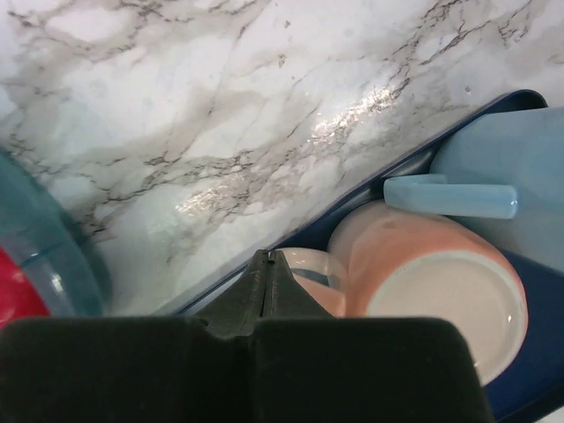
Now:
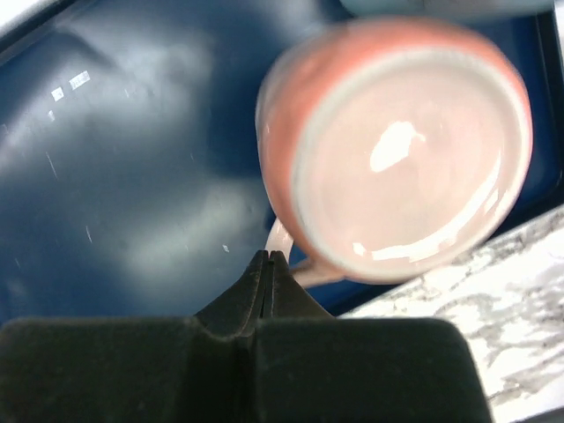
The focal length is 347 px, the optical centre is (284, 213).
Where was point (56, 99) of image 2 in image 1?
hidden
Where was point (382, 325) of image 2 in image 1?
on the gripper
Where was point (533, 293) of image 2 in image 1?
out of view
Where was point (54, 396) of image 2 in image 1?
on the gripper
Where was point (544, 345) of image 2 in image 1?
out of view
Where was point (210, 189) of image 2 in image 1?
hidden
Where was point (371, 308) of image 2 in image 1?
out of view
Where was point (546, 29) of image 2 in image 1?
out of view
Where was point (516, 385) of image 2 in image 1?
out of view
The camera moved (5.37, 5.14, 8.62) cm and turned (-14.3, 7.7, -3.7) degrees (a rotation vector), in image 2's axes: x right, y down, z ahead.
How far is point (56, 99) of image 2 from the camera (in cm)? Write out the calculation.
Same point in image 1: hidden, so can't triangulate
Estimated depth: about 16.2 cm
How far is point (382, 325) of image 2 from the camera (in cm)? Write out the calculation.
Same point in image 1: it moves with the camera, so can't triangulate
Estimated depth: about 3.3 cm
